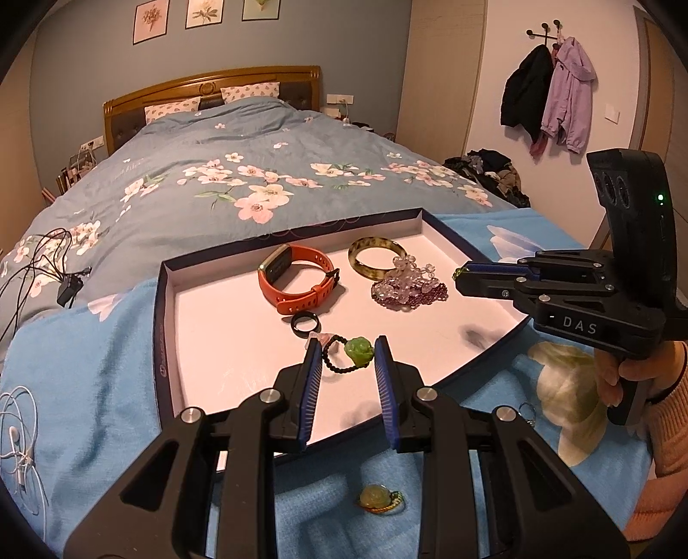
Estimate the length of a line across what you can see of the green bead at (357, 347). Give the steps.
Physical size ≈ 1.4 cm
Edges: (351, 339), (369, 362)
Size in the image = sqrt((369 - 351)^2 + (362 - 339)^2) = 29 px
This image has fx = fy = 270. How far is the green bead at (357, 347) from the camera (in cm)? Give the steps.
Distance from the camera = focal length * physical size / size in the image = 270 * 1.4 / 29 = 13.0 cm
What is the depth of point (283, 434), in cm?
6.7
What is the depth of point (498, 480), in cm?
4.7
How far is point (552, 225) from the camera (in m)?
0.427
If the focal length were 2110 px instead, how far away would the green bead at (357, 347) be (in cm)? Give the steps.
Distance from the camera = focal length * physical size / size in the image = 2110 * 1.4 / 29 = 101.9 cm
